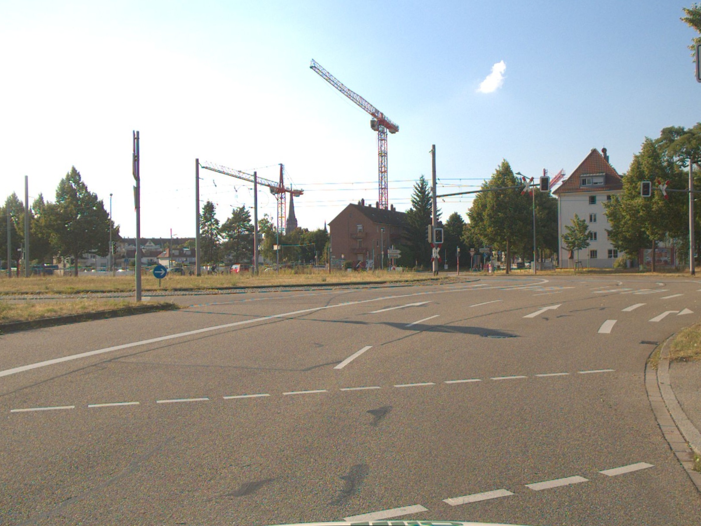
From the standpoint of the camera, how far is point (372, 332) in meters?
15.0

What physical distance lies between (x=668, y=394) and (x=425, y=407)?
9.80 feet

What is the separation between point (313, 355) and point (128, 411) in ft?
15.3

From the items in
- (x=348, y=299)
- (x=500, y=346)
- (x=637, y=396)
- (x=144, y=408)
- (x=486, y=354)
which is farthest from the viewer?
(x=348, y=299)

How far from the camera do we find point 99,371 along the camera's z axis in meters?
9.85

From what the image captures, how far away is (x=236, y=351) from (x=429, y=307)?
10.4 meters

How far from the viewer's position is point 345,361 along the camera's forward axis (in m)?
10.6

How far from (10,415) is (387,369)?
485 centimetres

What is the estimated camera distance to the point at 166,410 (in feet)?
23.7

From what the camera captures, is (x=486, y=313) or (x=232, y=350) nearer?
(x=232, y=350)

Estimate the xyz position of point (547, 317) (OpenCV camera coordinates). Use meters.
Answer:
(4.98, 1.31, 17.71)

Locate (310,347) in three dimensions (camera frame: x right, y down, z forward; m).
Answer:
(-0.70, 1.41, 12.38)

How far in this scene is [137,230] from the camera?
2137cm

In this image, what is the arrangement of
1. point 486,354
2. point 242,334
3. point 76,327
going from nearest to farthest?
point 486,354 < point 242,334 < point 76,327

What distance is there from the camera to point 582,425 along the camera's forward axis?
6615mm

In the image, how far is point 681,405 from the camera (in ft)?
24.3

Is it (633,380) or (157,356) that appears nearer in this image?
(633,380)

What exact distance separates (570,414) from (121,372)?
5888mm

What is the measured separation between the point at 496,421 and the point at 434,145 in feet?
140

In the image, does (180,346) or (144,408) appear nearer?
(144,408)

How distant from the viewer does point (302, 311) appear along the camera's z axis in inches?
803

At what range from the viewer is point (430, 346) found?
12.4 meters

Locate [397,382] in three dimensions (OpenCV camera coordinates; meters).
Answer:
(0.59, 1.43, 8.89)
